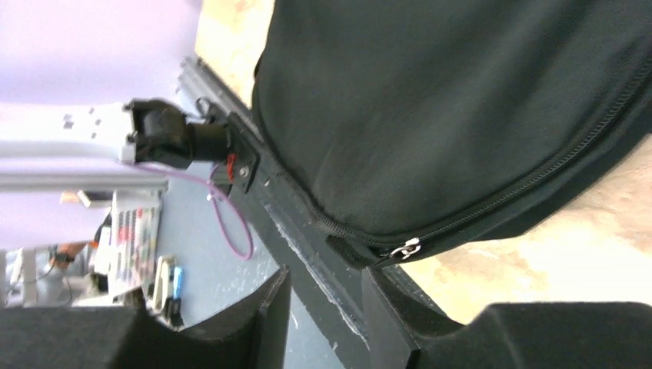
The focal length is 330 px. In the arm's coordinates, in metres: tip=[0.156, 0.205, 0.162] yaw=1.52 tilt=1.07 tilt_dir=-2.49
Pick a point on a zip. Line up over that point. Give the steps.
Zip: at (401, 249)
Spot straight below the gripper: (394, 256)
Error right in the picture ≈ 0.004 m
Error up in the picture ≈ 0.004 m
Picture right, in the arm's axes = (cos(yaw), sin(yaw)) = (cos(1.52), sin(1.52)) = (0.051, 0.999)
Picture up, in the arm's axes = (-sin(yaw), cos(yaw)) = (-0.999, 0.051)
Move = error right × picture right + error up × picture up = 0.004 × (0.051, 0.999) + 0.004 × (-0.999, 0.051) = (-0.004, 0.004) m
New position = tip + move = (0.156, 0.205) + (-0.004, 0.004) = (0.152, 0.209) m
Distance to move = √((-0.004)² + 0.004²) = 0.006 m
Already lined up (within 0.02 m)? 0.006 < 0.02, so yes
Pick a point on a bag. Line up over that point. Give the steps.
Bag: at (417, 178)
Spot straight below the gripper: (394, 256)
Error right in the picture ≈ 0.012 m
Error up in the picture ≈ 0.041 m
Picture right, in the arm's axes = (cos(yaw), sin(yaw)) = (cos(1.52), sin(1.52)) = (0.051, 0.999)
Picture up, in the arm's axes = (-sin(yaw), cos(yaw)) = (-0.999, 0.051)
Move = error right × picture right + error up × picture up = 0.012 × (0.051, 0.999) + 0.041 × (-0.999, 0.051) = (-0.040, 0.014) m
New position = tip + move = (0.156, 0.205) + (-0.040, 0.014) = (0.116, 0.219) m
Distance to move = √((-0.040)² + 0.014²) = 0.042 m
Already lined up (within 0.02 m)? 0.042 ≥ 0.02, so no
